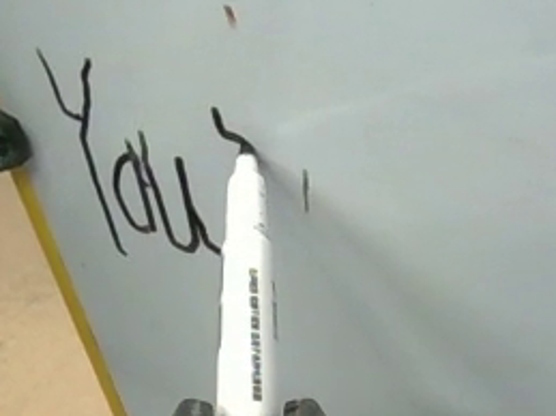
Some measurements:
Which one is more distant from the lens: the surface at (x=104, y=121) or the white marker at pixel (x=245, y=309)? Reply in plain English.
Answer:
That would be the surface at (x=104, y=121).
Could you estimate how far the surface at (x=293, y=157) is from the camera? Use cm. Reply in plain English.
Answer:
Depth: 19.8 centimeters.
Checking: how far is the surface at (x=74, y=288) from my camera right now? Use cm. Reply in plain English.
Answer:
Approximately 27.8 centimeters.
How much extra distance from the camera does the surface at (x=106, y=37) have compared with the surface at (x=374, y=33)? Use cm. Reply in plain English.
Answer:
The surface at (x=106, y=37) is farther by 4.0 centimeters.
Give the depth of the surface at (x=293, y=3) relative to the camera. Use cm. Reply in plain English.
Answer:
17.8 centimeters, roughly.
Estimate how far from the lens the surface at (x=260, y=264) is. Use cm. Reply in plain English.
Answer:
Estimated at 16.7 centimeters.
